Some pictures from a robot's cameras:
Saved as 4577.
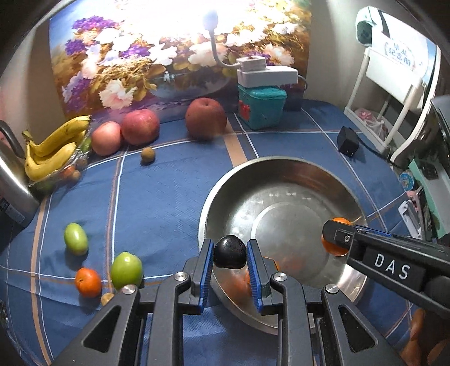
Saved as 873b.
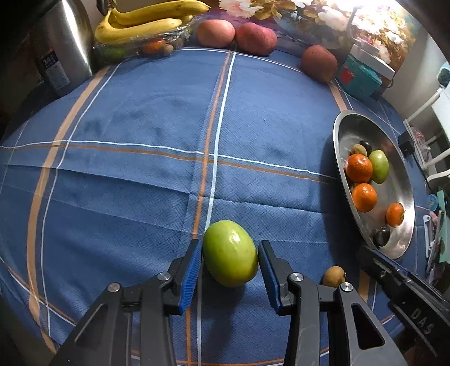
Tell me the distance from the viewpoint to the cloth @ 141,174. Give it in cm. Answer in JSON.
{"value_cm": 14.8}

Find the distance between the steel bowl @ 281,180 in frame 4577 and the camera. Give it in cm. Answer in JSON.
{"value_cm": 24.6}

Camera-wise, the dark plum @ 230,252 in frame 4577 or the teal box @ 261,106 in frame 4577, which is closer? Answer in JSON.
{"value": "dark plum"}

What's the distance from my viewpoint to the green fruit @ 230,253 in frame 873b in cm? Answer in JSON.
{"value_cm": 10.7}

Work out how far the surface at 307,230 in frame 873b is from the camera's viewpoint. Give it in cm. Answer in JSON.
{"value_cm": 15.7}

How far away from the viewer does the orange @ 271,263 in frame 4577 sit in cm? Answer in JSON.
{"value_cm": 9.4}

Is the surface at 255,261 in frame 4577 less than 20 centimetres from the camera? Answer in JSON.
{"value": true}

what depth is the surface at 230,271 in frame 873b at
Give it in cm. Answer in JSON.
{"value_cm": 10.5}

